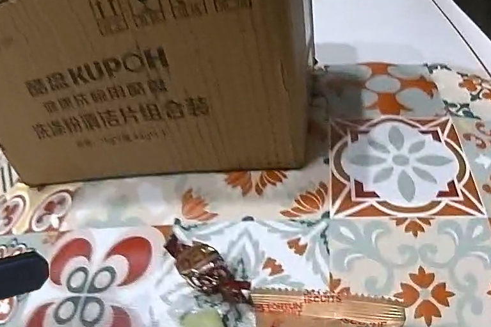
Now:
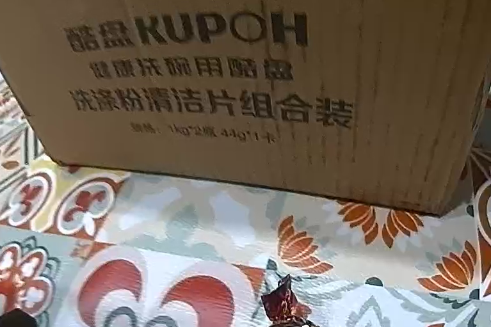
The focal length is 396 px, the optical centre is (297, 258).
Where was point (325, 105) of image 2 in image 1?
[191, 102]
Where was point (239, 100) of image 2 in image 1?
[139, 112]
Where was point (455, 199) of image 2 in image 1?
[310, 154]
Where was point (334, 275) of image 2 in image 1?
[219, 219]
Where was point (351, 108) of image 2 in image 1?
[206, 101]
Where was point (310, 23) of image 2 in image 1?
[167, 52]
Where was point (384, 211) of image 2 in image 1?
[257, 173]
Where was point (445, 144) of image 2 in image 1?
[275, 111]
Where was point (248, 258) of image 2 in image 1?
[161, 220]
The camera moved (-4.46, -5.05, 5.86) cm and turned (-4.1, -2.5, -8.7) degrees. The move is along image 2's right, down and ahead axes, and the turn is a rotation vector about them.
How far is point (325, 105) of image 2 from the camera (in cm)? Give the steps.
Match in image 1: (191, 102)
Lens distortion: too large to triangulate
Estimated depth ≈ 13.5 cm
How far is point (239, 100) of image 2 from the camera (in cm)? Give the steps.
Match in image 1: (139, 112)
Lens distortion: too large to triangulate
Estimated depth ≈ 14.2 cm
